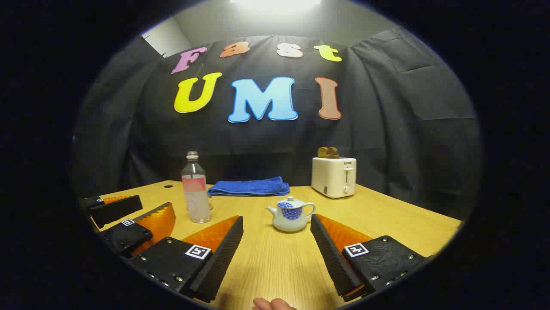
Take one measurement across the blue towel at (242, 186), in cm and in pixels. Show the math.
Physical size ≈ 34.0 cm
Opposite edges: (211, 187), (288, 186)
Apparent size = √((288 - 211)² + (187 - 186)²) = 77 px
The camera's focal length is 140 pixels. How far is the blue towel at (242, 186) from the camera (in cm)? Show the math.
Distance = focal length · physical size / apparent size = 140 · 34.0 / 77 = 61.8 cm
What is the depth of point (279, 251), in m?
0.20
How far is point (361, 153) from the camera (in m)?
0.66
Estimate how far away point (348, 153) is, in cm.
68.4
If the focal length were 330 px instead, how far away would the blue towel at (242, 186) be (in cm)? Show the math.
Distance = focal length · physical size / apparent size = 330 · 34.0 / 77 = 145.7 cm
